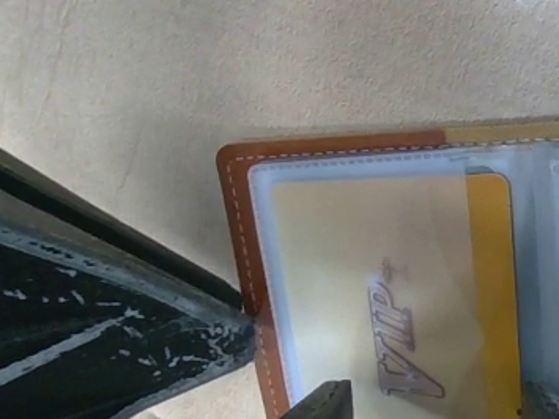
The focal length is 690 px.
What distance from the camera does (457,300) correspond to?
14.1 cm

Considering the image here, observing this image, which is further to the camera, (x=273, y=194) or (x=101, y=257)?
(x=273, y=194)

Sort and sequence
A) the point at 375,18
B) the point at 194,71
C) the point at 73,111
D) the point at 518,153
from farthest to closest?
the point at 73,111 > the point at 194,71 > the point at 375,18 > the point at 518,153

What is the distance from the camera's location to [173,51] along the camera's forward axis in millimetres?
182

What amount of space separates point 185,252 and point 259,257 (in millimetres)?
33

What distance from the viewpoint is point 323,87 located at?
0.520ft

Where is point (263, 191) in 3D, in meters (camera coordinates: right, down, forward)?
(-0.003, -0.004, 0.164)

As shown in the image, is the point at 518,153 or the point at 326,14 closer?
the point at 518,153

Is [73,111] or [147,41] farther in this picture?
[73,111]

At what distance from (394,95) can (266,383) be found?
8.1cm

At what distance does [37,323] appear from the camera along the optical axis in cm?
13.3

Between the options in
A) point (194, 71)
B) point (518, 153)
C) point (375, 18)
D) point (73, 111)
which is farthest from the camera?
point (73, 111)

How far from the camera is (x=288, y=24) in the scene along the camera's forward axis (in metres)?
0.16

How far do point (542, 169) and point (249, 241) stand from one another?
0.07 metres

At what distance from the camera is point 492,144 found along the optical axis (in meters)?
0.13

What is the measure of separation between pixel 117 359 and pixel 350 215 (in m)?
0.06

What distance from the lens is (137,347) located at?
146 mm

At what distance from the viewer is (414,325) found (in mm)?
148

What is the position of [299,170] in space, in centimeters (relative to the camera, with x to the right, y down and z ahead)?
(0.5, -0.8, 15.8)

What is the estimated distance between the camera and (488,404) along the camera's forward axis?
141 mm

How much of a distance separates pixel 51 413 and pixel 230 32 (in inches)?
3.60

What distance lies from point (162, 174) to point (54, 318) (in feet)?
0.22

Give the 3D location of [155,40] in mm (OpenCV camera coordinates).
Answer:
(-29, -41, 184)
